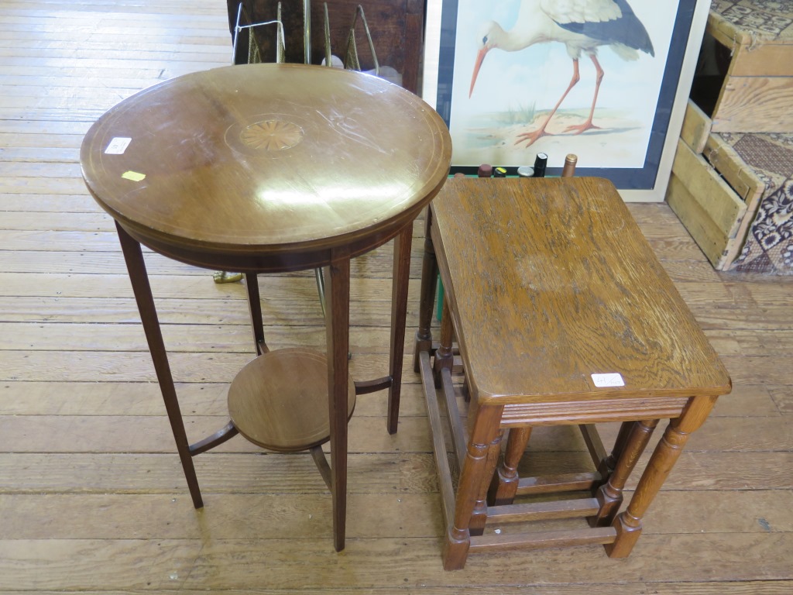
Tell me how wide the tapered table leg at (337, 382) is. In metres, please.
0.03 m.
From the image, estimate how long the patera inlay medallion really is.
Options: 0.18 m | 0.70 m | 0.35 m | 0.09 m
0.09 m
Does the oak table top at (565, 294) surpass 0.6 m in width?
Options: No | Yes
No
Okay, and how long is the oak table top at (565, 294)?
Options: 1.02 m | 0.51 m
0.51 m
